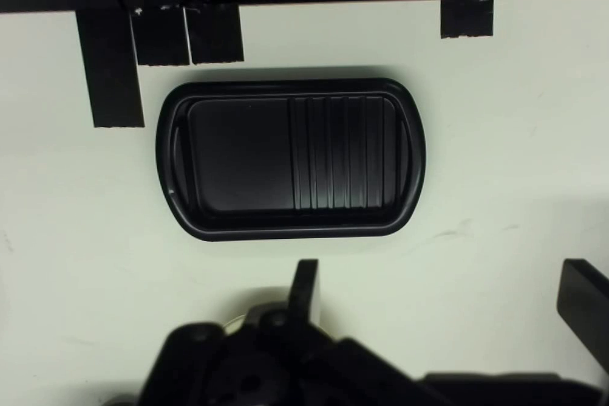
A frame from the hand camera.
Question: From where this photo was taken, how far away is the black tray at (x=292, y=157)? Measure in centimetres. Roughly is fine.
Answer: about 44 centimetres

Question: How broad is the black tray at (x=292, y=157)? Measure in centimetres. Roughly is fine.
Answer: about 15 centimetres

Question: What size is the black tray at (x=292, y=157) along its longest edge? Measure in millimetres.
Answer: about 255 millimetres

